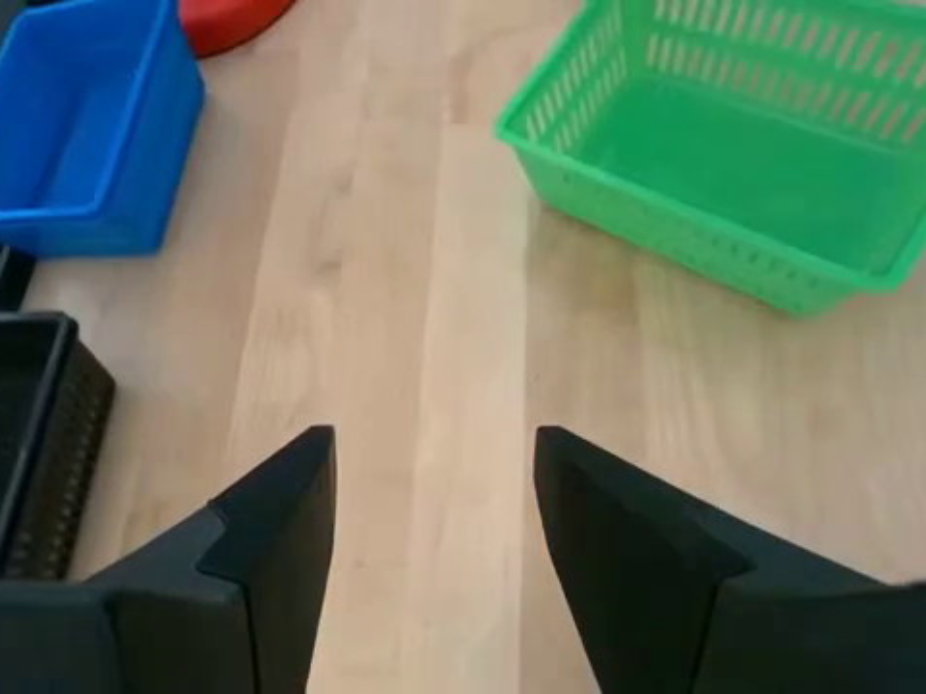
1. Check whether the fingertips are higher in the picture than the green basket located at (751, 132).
No
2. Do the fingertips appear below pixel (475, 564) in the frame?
No
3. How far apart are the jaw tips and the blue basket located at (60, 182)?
15.0 inches
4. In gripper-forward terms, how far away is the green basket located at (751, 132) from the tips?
8.1 inches
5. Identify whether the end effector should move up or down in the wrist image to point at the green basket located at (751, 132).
Up
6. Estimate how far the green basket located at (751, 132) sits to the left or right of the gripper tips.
Right 6.3 inches
